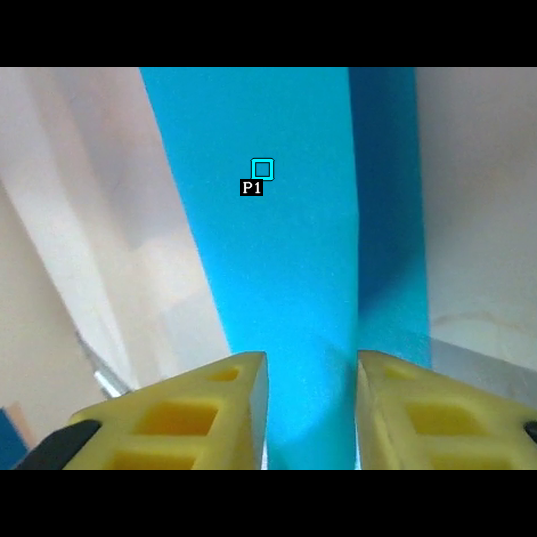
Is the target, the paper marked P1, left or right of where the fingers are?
left
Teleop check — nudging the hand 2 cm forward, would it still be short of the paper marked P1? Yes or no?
yes
